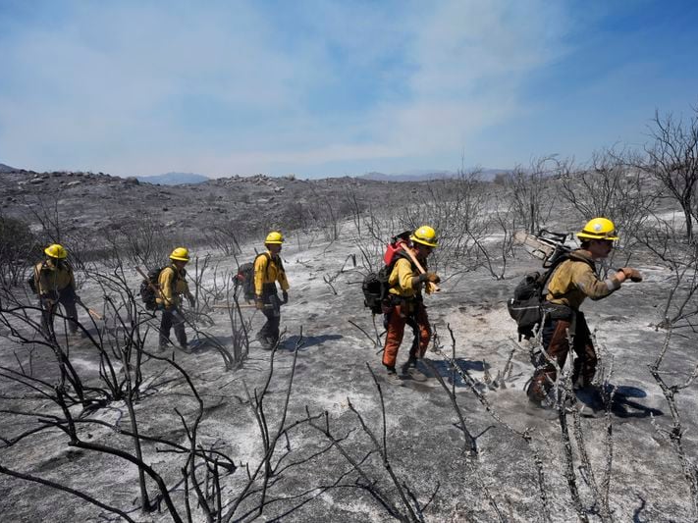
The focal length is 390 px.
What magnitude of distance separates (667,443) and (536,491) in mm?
1249

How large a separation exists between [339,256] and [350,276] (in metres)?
2.45

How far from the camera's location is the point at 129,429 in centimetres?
361

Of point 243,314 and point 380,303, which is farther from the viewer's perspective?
point 243,314

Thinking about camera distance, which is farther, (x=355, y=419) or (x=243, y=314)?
(x=243, y=314)

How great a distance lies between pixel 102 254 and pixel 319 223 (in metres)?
9.45

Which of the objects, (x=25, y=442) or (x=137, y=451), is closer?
(x=137, y=451)

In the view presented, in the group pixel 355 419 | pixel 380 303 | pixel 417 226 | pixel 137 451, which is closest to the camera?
pixel 137 451

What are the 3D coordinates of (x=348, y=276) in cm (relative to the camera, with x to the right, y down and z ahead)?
(-3, 36, 960)

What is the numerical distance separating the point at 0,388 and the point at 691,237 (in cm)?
1095

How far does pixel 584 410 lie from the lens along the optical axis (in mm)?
3509

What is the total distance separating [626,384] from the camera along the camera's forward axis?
13.1ft

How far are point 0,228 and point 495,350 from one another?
46.1 feet

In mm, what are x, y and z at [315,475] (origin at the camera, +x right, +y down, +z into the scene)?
(-241, 1540, 2820)

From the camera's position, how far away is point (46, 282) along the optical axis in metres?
6.06

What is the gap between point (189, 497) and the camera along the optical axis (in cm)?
265

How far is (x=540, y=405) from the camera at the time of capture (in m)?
3.60

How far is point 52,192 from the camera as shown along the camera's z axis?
1003 inches

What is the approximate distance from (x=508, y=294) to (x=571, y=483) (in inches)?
233

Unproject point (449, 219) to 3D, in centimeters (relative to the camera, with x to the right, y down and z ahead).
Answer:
(263, -111, 1040)

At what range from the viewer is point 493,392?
3.97m

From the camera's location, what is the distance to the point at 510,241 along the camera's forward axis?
900 centimetres

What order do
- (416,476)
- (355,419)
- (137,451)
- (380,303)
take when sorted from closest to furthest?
(137,451)
(416,476)
(355,419)
(380,303)
